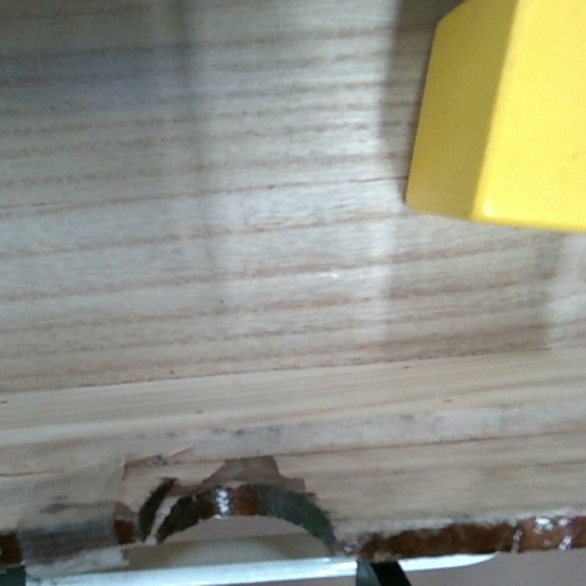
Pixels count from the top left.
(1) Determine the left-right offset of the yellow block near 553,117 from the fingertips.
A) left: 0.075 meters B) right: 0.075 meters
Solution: B
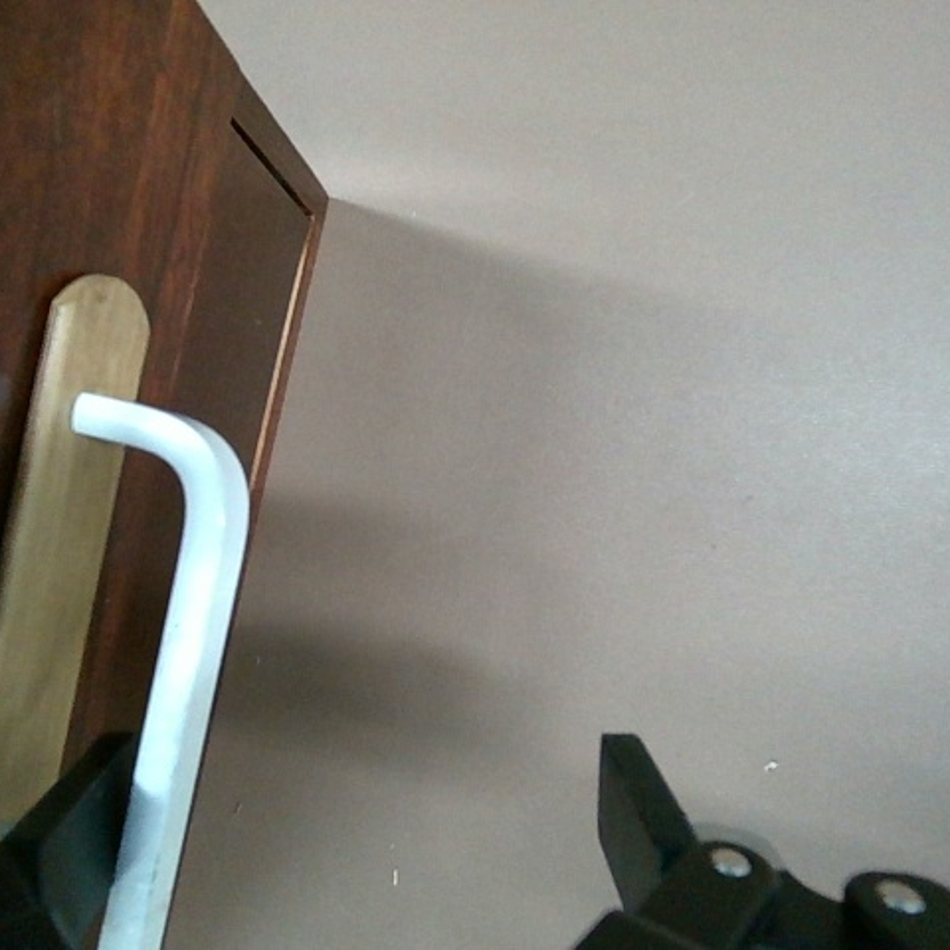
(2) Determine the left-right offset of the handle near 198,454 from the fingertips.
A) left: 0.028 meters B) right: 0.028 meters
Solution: A
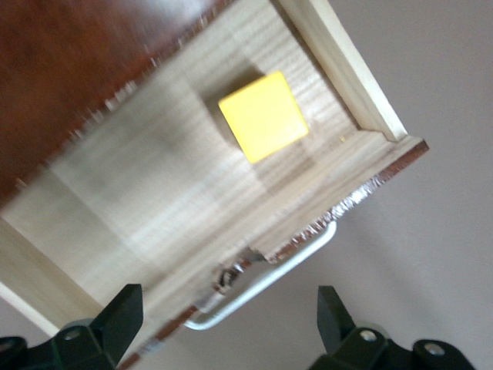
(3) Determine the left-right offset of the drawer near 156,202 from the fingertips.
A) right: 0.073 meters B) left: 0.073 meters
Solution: B
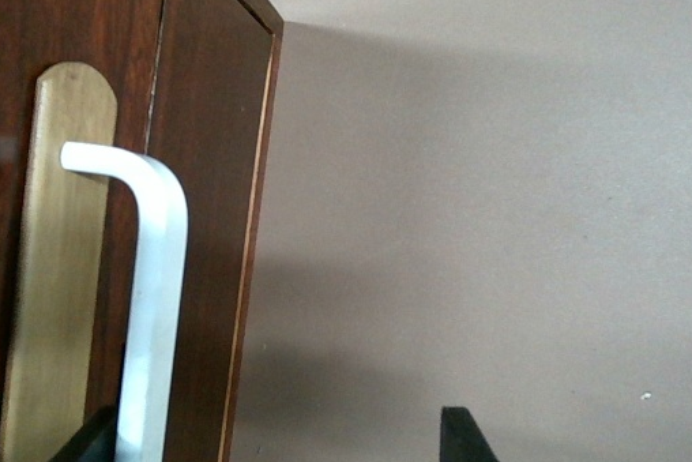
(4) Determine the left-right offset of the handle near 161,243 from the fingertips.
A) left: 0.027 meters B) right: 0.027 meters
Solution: A
